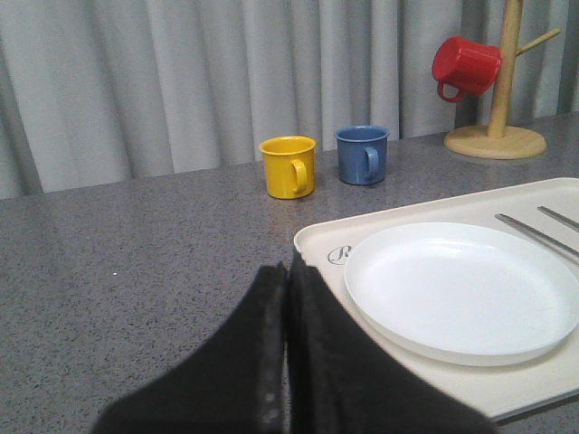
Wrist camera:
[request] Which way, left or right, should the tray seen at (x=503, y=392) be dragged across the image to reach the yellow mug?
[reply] left
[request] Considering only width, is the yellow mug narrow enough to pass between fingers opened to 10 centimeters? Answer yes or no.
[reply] yes
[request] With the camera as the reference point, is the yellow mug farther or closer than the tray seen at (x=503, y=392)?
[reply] farther
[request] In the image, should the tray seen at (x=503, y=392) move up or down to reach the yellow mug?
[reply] up
